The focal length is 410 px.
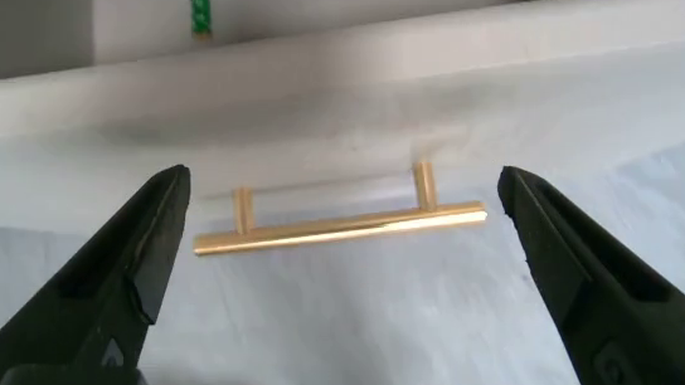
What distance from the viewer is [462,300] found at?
1.947ft

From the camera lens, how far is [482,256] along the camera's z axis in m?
0.60

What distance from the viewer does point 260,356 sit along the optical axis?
58.8 cm

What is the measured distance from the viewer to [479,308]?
1.942ft

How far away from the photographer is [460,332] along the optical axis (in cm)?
59.3

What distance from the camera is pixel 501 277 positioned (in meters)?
0.60
